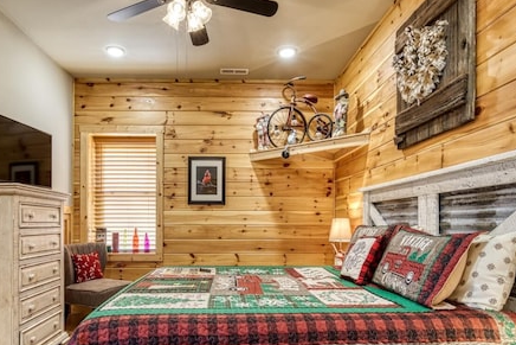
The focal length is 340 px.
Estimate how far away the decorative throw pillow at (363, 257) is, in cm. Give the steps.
Endpoints: (379, 236), (358, 285)
Actual size ≈ 33.3 cm
Size in pixels = √((379 − 358)² + (285 − 236)²) = 53 px
Depth = focal length × actual size / size in pixels = 340 × 33.3 / 53 = 213.6 cm
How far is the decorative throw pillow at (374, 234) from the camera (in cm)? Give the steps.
Endpoints: (352, 234), (393, 234)
Actual size ≈ 28.6 cm
Size in pixels = 393 − 352 = 41 px
Depth = focal length × actual size / size in pixels = 340 × 28.6 / 41 = 237.2 cm
